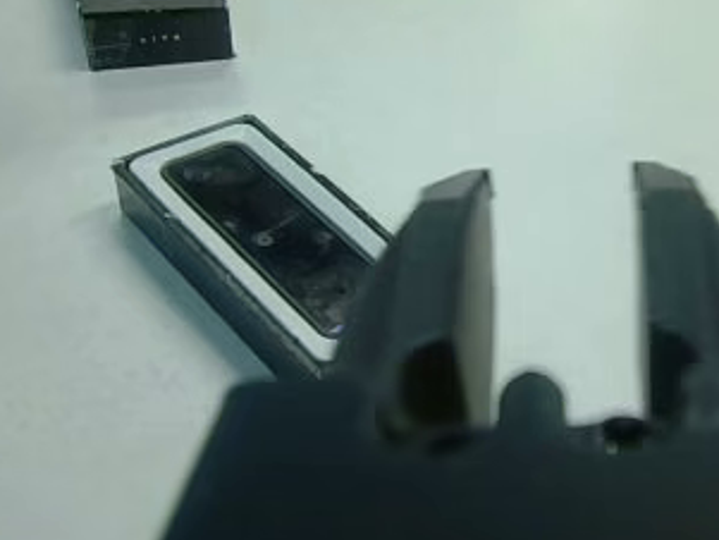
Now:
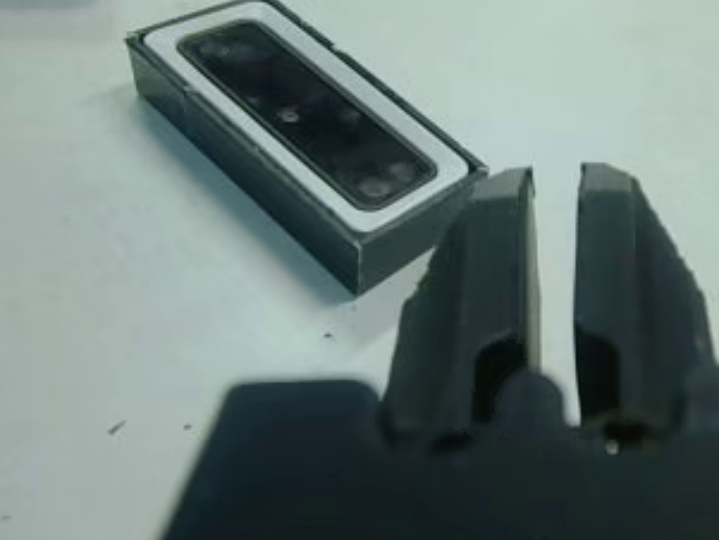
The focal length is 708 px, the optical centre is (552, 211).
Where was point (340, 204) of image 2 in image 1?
[304, 331]
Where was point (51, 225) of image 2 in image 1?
[27, 350]
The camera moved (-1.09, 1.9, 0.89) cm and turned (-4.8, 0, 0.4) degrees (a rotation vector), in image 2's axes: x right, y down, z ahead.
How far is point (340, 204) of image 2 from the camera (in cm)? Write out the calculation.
Match in image 1: (304, 331)
Lens distortion: small
With the camera's turn undone = (304, 331) rotated by (4.8, 0, -0.4) degrees = (307, 272)
Disparity in y = 272 - 204 = 68 px
Pixels from centre = 272 - 211 = 61 px
Depth = (focal length * move down - pixels from centre * move ahead) / disparity = (708 * 1.9 - 61 * 0.89) / 68 = (1345.2 - 54.29) / 68 = 1290.91 / 68 = 19.0 cm
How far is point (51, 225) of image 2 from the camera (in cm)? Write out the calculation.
Match in image 1: (27, 350)
Lens distortion: small
With the camera's turn undone = (27, 350) rotated by (4.8, 0, -0.4) degrees = (35, 293)
Disparity in y = 293 - 225 = 68 px
Pixels from centre = 293 - 211 = 82 px
Depth = (focal length * move down - pixels from centre * move ahead) / disparity = (708 * 1.9 - 82 * 0.89) / 68 = (1345.2 - 72.98) / 68 = 1272.22 / 68 = 18.7 cm
